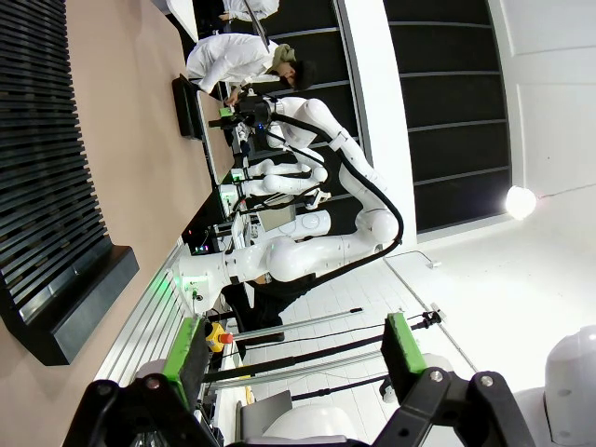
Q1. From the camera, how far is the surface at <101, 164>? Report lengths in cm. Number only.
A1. 38.4

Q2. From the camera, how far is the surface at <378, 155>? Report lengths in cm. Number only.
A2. 482.6

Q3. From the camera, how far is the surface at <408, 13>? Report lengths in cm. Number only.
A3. 436.8

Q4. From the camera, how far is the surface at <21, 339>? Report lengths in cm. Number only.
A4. 17.9

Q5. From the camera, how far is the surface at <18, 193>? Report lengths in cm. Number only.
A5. 19.1

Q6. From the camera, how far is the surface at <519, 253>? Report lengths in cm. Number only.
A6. 457.5

